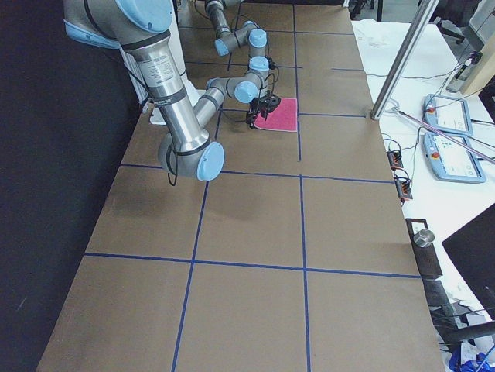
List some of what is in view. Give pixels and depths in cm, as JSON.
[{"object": "aluminium frame post", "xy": [390, 84], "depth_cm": 126.2}, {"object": "grabber reach tool", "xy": [391, 106], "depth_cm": 162.8}, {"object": "black tray with metal cylinder", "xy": [427, 257], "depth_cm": 106.6}, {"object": "orange connector box two", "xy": [402, 184], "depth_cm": 129.2}, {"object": "orange connector box one", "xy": [395, 158], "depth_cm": 137.3}]
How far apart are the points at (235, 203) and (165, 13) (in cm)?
71.9
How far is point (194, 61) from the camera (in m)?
1.721
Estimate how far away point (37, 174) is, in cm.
88.4
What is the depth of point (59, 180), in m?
1.003
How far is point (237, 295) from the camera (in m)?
0.954
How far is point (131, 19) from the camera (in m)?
0.571
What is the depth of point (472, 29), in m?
3.417
